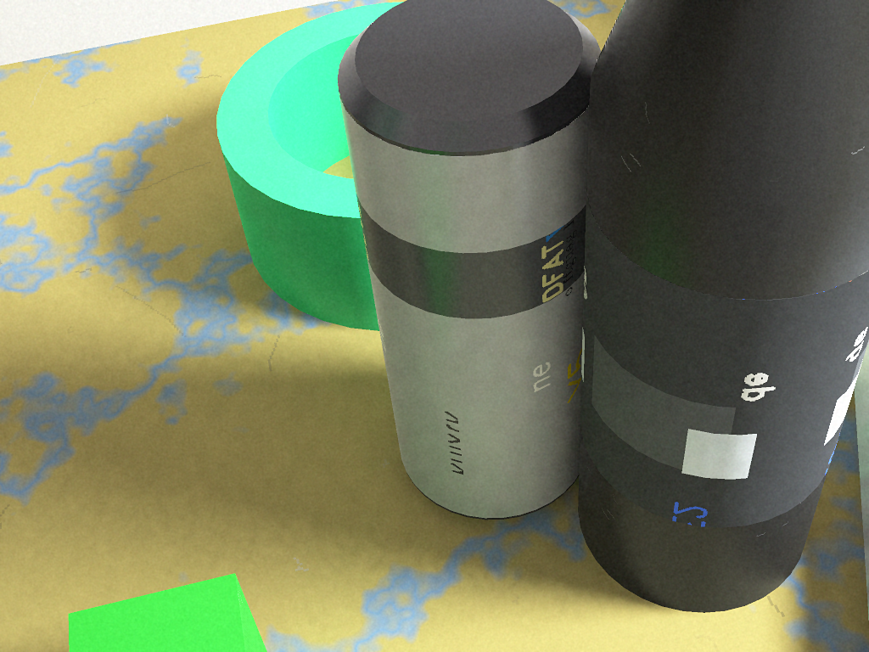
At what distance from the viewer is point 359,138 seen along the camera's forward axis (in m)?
0.23

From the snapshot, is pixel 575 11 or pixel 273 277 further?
pixel 575 11

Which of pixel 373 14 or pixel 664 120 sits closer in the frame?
pixel 664 120

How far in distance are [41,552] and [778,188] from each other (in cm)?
22.5

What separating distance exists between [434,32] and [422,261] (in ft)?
0.15

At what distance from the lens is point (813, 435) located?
24.0 centimetres

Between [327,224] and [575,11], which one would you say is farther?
[575,11]

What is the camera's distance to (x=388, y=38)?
0.759 ft

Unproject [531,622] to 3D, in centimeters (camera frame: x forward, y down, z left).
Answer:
(29.0, 7.5, -2.4)

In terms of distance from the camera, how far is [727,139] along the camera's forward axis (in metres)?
0.18

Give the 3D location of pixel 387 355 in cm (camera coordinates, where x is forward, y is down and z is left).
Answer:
(28.0, 0.7, 1.1)

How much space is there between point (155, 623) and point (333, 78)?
0.21 metres

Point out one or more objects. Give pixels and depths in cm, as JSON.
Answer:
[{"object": "can", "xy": [476, 239], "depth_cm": 22.9}]

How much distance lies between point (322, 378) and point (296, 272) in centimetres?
3.4

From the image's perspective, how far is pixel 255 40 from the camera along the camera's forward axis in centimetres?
47.1

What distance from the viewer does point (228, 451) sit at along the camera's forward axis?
333 mm

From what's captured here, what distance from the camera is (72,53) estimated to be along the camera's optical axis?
1.558 feet

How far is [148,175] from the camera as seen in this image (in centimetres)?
41.9
